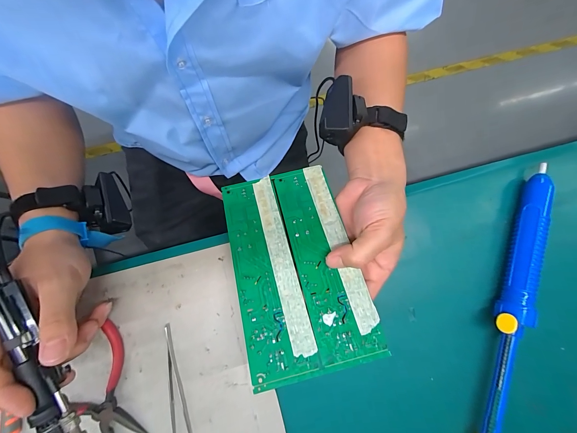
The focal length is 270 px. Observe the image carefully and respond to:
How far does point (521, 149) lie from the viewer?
51.18 inches

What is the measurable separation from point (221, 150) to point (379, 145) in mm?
229

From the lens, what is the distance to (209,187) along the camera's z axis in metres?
0.476

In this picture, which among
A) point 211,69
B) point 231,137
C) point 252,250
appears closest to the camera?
point 252,250

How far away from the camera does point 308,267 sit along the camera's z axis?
0.251m

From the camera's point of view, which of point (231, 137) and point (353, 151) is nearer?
point (353, 151)

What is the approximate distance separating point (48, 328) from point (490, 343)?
40.2 cm

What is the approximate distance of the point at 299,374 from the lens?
0.700ft

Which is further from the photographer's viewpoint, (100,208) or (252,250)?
(100,208)

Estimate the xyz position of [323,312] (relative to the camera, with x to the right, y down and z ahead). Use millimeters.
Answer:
(31, 83, 233)

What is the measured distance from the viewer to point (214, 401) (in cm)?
27.1

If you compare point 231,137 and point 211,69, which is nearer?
point 211,69

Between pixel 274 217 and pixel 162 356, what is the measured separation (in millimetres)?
181

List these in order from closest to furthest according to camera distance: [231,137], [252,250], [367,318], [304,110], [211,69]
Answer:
[367,318], [252,250], [211,69], [231,137], [304,110]

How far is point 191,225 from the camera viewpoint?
0.490 meters

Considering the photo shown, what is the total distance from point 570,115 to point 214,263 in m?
1.819

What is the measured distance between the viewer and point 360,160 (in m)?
0.284

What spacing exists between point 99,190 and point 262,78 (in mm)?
229

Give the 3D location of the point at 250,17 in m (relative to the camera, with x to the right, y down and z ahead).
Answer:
(-0.033, -0.173, 0.231)

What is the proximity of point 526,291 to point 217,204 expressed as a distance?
1.473 feet

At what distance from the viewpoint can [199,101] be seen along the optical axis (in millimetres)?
325

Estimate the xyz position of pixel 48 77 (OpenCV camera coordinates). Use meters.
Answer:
(-0.228, -0.132, 0.253)

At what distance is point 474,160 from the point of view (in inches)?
57.00
